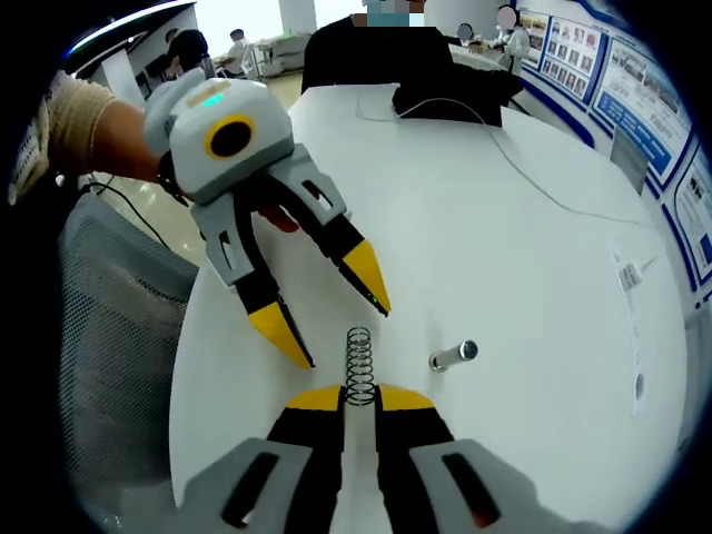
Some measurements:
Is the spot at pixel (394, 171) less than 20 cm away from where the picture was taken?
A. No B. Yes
A
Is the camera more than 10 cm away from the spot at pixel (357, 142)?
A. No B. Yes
B
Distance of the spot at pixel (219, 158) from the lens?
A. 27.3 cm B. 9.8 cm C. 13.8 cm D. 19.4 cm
B
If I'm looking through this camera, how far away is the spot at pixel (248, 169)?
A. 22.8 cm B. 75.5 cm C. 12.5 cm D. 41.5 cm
C
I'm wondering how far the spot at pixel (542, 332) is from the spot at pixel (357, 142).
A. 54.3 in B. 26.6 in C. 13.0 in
C
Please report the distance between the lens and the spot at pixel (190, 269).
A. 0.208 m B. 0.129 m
A
